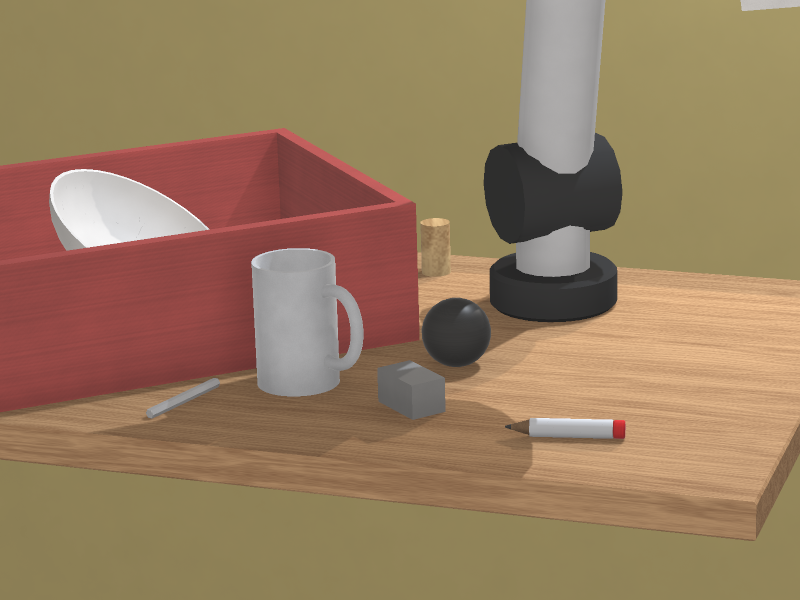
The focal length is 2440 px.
Please determine whether point (x=225, y=159) is closer to the camera than the marker at (x=571, y=428).

No

Depth check: which is nearer the camera, the mug at (x=300, y=322) or the cylinder at (x=435, y=247)?

The mug

How much farther away does point (x=440, y=512) sit than point (x=283, y=296)?

0.79 m

Nearer to camera: point (x=327, y=222), or point (x=84, y=97)?

Point (x=327, y=222)

How far back from the lens is point (x=331, y=178)?

2.16 m

